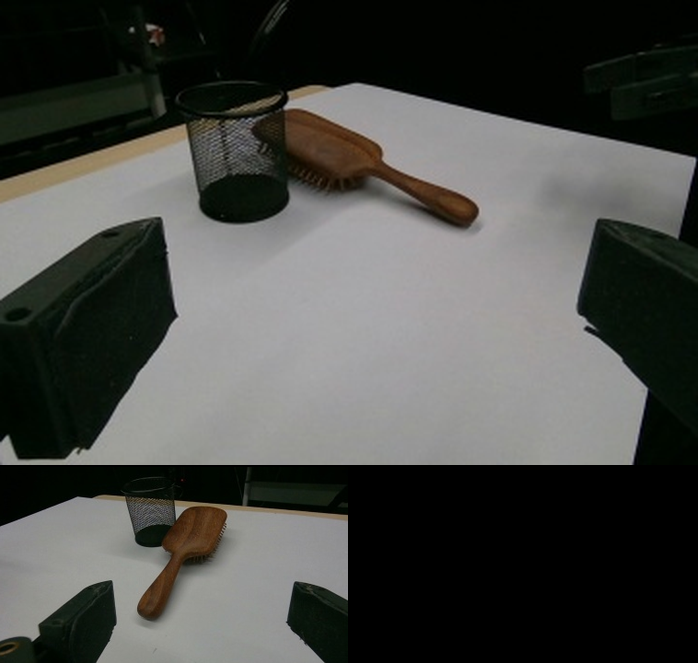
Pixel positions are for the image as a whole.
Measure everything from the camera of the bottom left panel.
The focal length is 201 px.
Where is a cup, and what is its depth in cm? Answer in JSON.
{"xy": [152, 510], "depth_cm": 32.0}
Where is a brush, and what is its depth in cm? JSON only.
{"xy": [187, 544], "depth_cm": 28.4}
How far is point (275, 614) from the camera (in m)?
0.225
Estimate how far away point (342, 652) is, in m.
0.065
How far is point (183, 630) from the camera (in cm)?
21.6
